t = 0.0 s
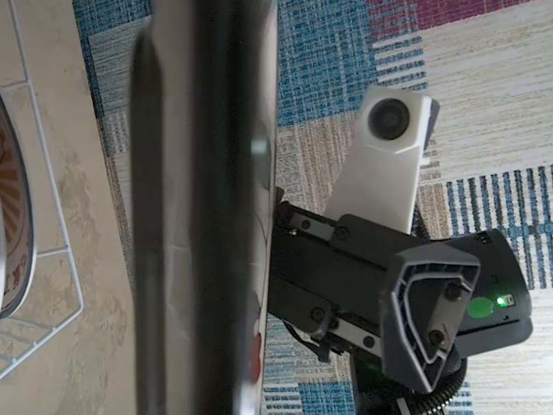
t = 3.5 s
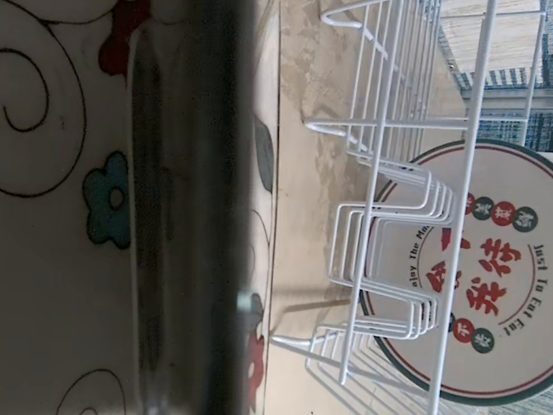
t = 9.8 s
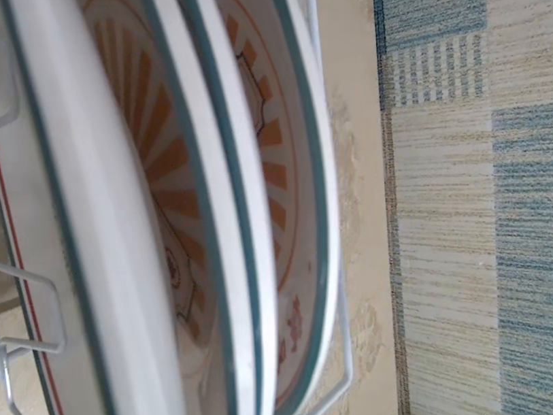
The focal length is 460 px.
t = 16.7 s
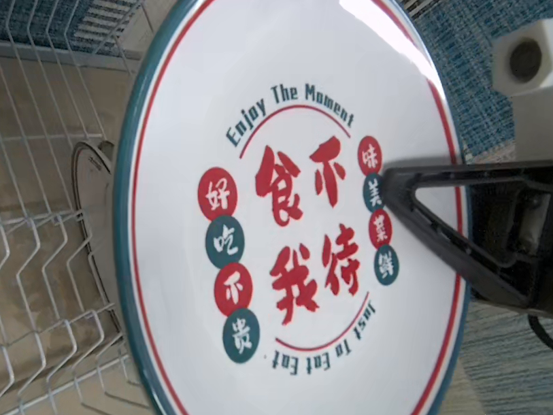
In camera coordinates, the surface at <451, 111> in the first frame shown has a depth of 70.8 cm.
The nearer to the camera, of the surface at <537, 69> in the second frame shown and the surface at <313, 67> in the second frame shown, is the surface at <313, 67> in the second frame shown.
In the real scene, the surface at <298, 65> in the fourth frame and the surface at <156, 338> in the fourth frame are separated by 11.9 cm, point to point.
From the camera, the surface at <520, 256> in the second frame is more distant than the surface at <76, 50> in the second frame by 25.0 cm.
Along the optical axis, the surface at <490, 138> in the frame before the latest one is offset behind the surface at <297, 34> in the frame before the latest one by 48.4 cm.
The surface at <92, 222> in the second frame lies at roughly 15.1 cm from the camera.
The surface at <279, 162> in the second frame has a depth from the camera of 32.0 cm.
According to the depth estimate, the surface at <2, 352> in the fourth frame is 35.1 cm from the camera.
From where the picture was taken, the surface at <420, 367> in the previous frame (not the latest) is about 68.1 cm away.
